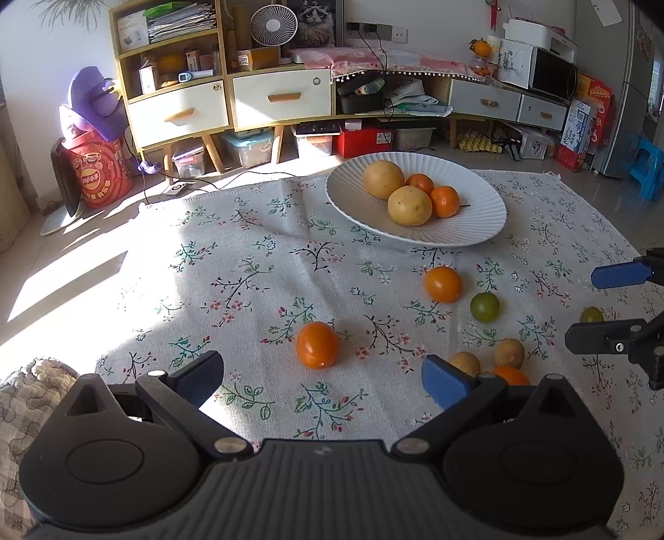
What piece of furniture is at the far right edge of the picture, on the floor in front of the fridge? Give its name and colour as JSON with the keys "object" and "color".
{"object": "stool", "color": "blue"}
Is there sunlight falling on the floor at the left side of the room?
Yes, there is.
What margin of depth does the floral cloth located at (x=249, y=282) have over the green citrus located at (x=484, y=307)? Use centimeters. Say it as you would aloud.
four centimetres
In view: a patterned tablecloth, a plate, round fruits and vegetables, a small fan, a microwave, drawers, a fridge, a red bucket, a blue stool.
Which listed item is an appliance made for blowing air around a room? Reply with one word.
Fan
